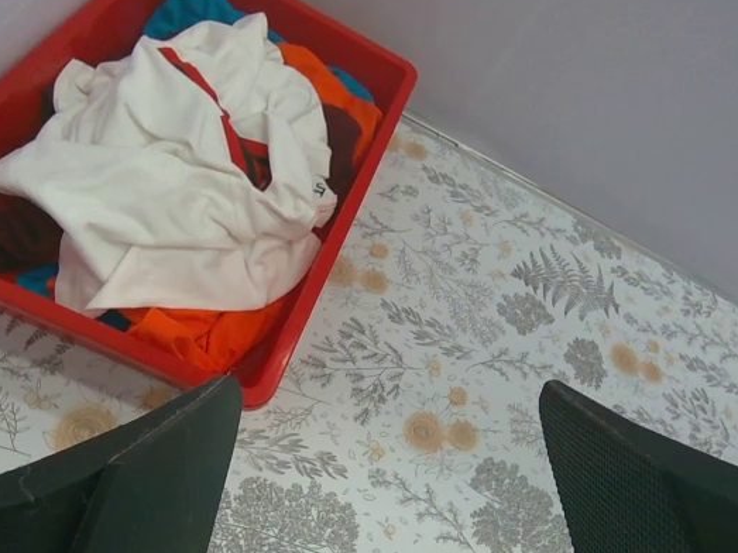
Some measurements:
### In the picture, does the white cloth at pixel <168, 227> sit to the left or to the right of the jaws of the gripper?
Left.

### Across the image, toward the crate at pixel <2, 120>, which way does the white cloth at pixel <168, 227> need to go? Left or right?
Left.

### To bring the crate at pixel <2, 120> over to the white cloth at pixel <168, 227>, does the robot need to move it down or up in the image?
Down.

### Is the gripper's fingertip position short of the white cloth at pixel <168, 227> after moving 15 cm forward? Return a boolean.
True

